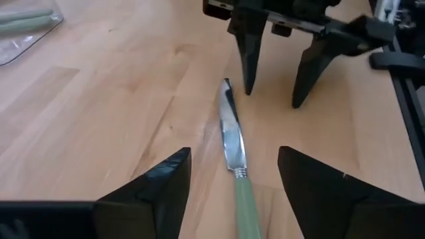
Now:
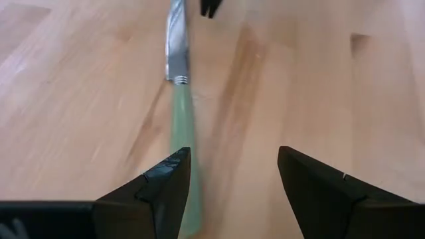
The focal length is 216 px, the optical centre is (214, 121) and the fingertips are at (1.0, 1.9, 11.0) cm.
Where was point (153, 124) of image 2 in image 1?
[150, 154]
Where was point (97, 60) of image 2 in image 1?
[111, 107]
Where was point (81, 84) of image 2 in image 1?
[97, 124]
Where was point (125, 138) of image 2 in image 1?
[128, 165]
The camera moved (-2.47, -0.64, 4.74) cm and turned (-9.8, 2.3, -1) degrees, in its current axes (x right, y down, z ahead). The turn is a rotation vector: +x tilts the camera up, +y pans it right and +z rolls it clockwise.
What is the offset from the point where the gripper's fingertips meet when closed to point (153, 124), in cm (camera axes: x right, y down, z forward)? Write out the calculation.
Match in image 1: (150, 154)
Lens distortion: small
With the camera's turn undone = (150, 154) rotated by (9.8, -2.3, 1) degrees = (141, 116)
Parallax in x = 141 - 153 = -12 px
Pixels from centre = 141 - 214 = -73 px
Depth = (focal length * move right - pixels from centre * move ahead) / parallax = (216 * (-2.47) - (-73) * 4.74) / (-12) = (-533.52 - (-346.02)) / (-12) = -187.5 / (-12) = 15.6 cm
Right of the camera = (x - centre x) * depth / focal length = (153 - 214) * 15.6 / 216 = -4.4 cm
Down from the camera = (y - centre y) * depth / focal length = (124 - 121) * 15.6 / 216 = 0.2 cm
Offset = (right, down, depth) - fingertips = (-4.4, 0.2, 15.6) - (1.0, 1.9, 11.0) = (-5.4, -1.7, 4.6) cm
Is that point where the fingertips would close? no
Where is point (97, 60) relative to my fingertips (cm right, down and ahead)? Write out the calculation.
Match in image 1: (111, 107)
Lens distortion: small
With the camera's turn undone = (111, 107) rotated by (9.8, -2.3, 1) degrees = (98, 66)
Parallax in y = 66 - 60 = 6 px, too small to triangulate
Estimated depth ~ 17.8 cm
Right of the camera = (x - centre x) * depth / focal length = (97 - 214) * 17.8 / 216 = -9.6 cm
Down from the camera = (y - centre y) * depth / focal length = (60 - 121) * 17.8 / 216 = -5.0 cm
Offset = (right, down, depth) - fingertips = (-9.6, -5.0, 17.8) - (1.0, 1.9, 11.0) = (-10.6, -6.9, 6.8) cm
Is that point where the fingertips would close? no
